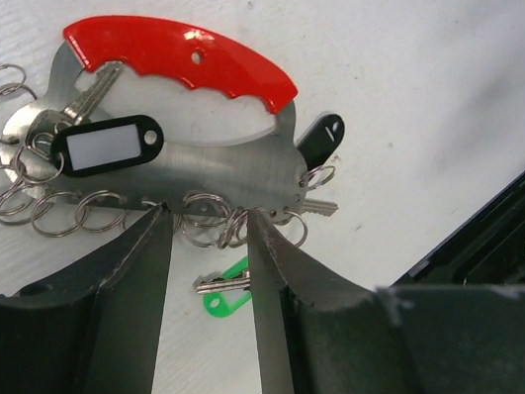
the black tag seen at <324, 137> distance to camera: 8.9 inches
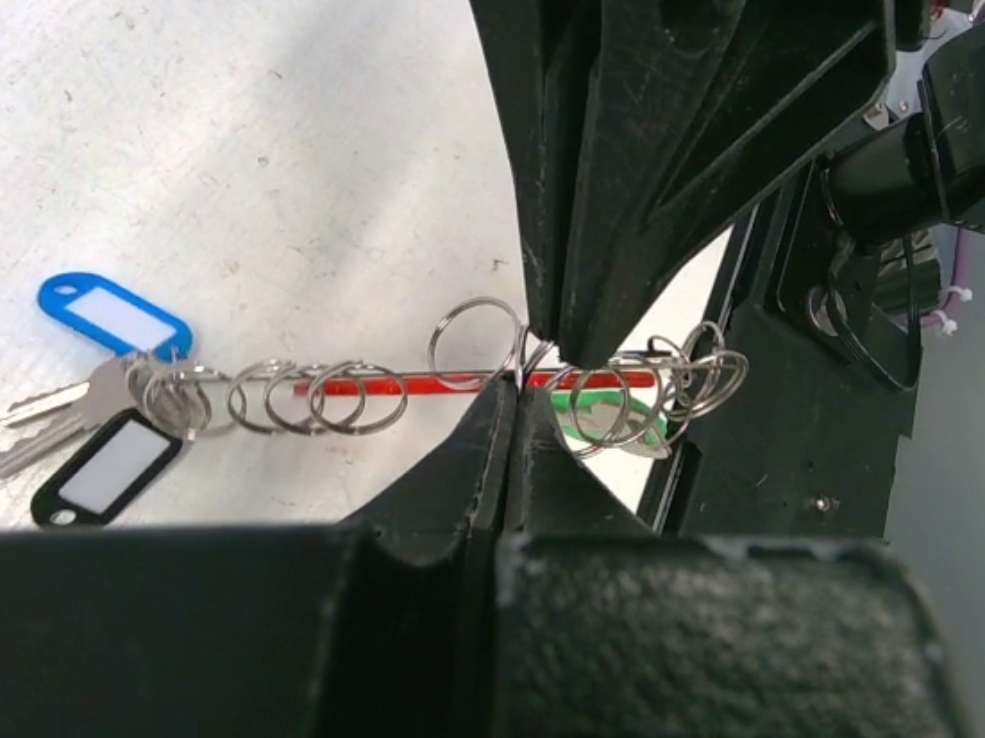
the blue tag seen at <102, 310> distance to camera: 8.9 inches
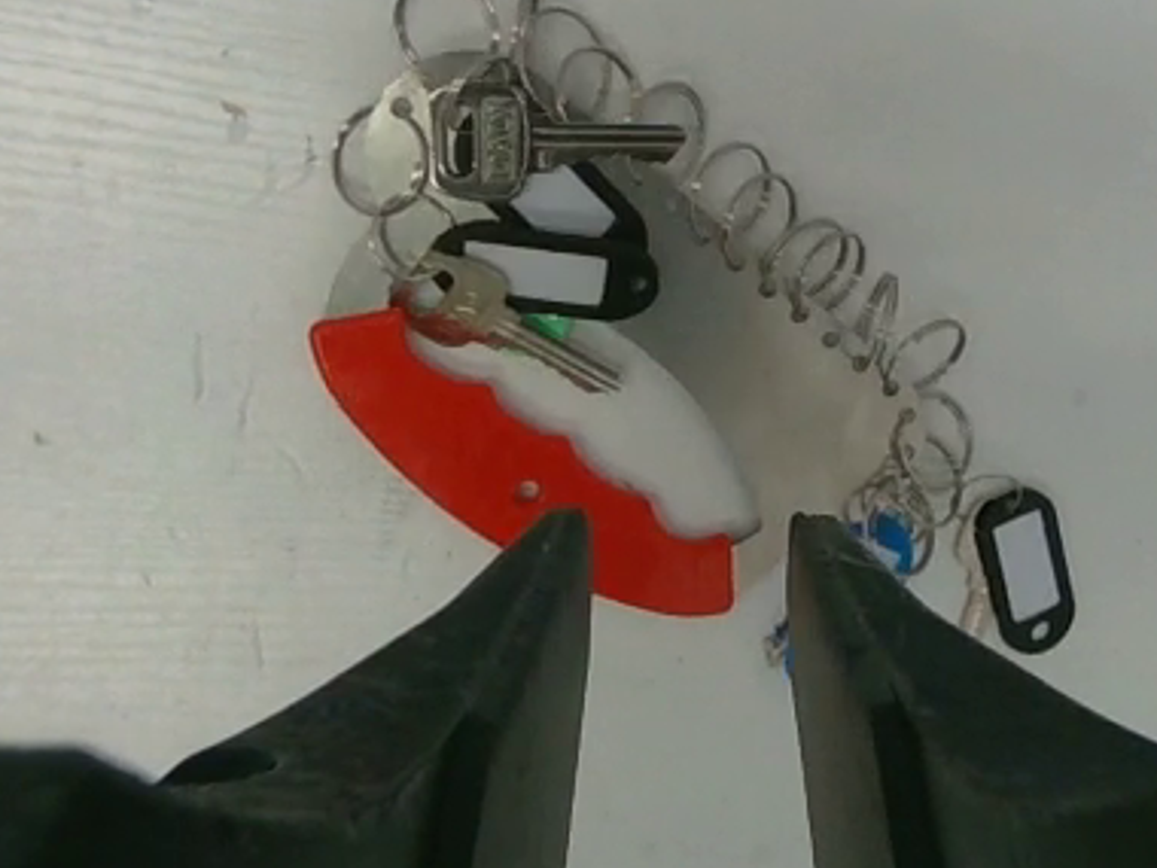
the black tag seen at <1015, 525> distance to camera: 12.5 inches
